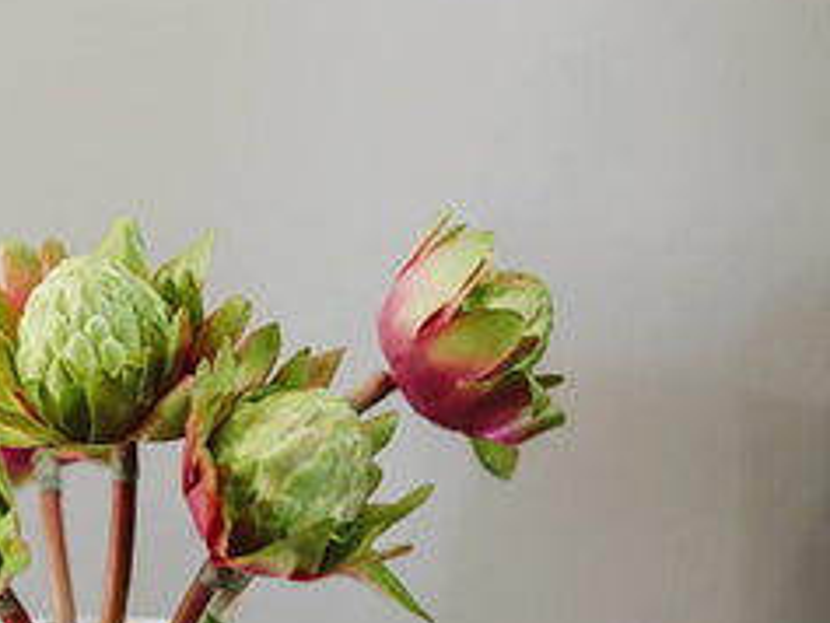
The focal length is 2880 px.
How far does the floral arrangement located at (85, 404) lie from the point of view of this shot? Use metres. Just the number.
1.079
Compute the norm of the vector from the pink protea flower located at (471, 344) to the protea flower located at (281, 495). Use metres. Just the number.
0.096
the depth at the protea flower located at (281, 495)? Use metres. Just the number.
1.054
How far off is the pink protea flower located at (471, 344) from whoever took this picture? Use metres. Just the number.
1.079
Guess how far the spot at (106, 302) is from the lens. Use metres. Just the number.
1.063
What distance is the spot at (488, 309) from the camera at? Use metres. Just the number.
1.081
